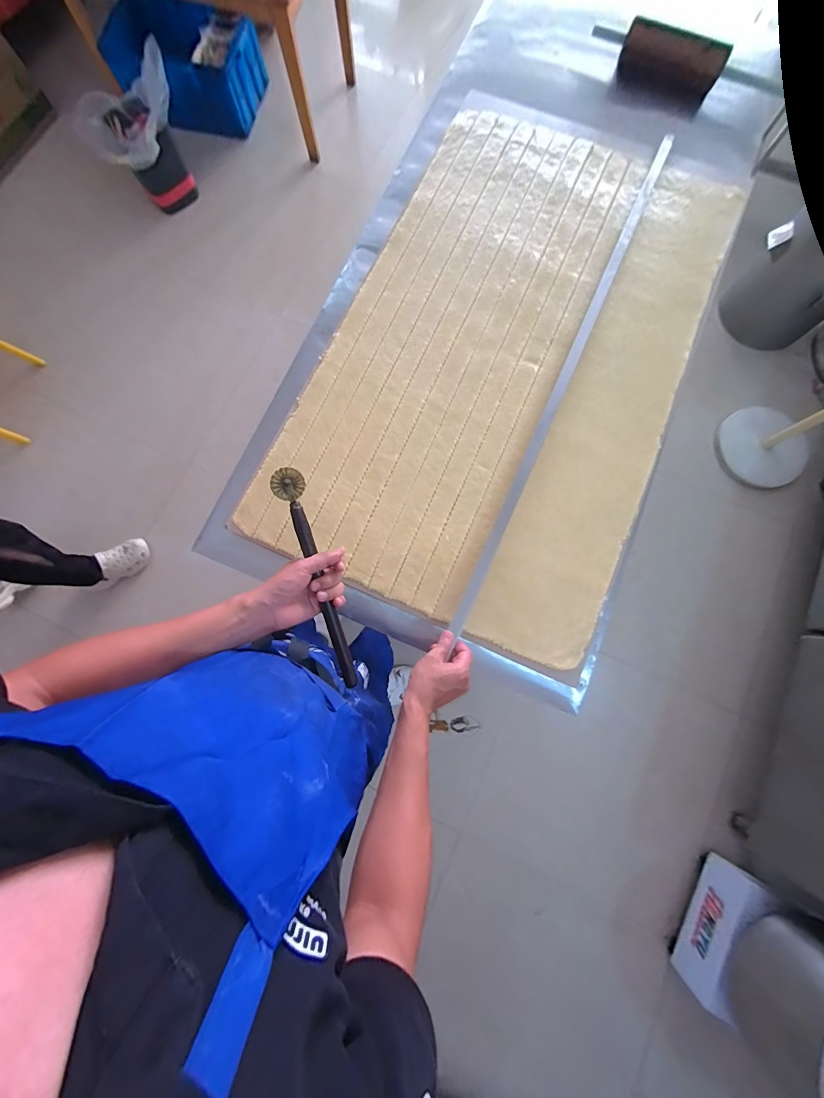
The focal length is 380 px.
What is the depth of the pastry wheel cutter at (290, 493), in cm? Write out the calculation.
Edge pixels: (278, 469), (357, 681)
True span parallel to the image plane ~ 33.1 cm
Span in the image = sqrt((357 - 278)**2 + (681 - 469)**2) = 226 px
Distance from the camera = focal length * true span / span in the image = 380 * 33.1 / 226 = 55.7 cm
